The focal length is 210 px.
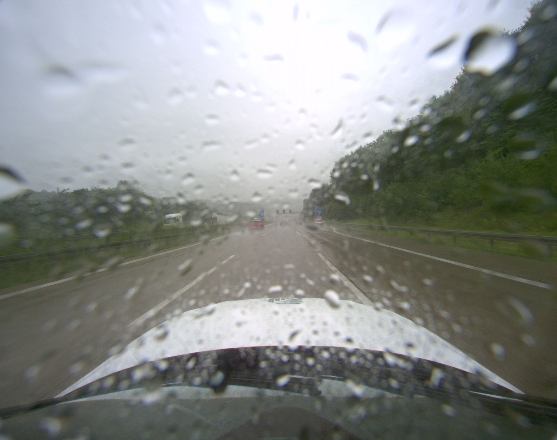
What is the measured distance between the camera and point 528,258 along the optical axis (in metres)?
7.33

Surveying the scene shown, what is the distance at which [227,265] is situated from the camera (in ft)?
23.1

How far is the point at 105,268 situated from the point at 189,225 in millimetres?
10868

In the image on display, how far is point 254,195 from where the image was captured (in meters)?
77.0

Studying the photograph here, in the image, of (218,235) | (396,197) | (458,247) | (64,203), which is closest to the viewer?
(458,247)

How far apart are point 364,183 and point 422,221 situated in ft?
112

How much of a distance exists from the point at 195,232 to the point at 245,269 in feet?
40.1

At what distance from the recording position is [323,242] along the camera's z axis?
76.4 metres

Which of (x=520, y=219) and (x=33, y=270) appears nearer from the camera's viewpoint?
(x=33, y=270)

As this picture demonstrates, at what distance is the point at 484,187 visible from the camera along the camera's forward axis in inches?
632

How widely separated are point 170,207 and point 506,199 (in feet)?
199

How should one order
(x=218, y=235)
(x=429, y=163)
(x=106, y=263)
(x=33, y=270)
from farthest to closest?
(x=429, y=163) → (x=218, y=235) → (x=106, y=263) → (x=33, y=270)

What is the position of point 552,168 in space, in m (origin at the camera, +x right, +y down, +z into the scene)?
(18.37, -3.35, 14.15)

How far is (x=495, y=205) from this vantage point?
48.6 ft

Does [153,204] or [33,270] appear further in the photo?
[153,204]

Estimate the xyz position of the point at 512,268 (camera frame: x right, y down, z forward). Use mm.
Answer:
(6520, 1373, 5900)

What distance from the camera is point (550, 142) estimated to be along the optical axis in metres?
13.7

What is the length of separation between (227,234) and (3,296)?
20320mm

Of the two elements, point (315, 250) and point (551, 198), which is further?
point (315, 250)

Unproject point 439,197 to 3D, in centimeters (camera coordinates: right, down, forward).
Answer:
(1572, -207, 2080)

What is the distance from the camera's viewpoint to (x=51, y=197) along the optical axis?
104ft

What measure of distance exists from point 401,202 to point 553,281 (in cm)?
2191

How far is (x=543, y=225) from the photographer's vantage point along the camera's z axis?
11.6 m
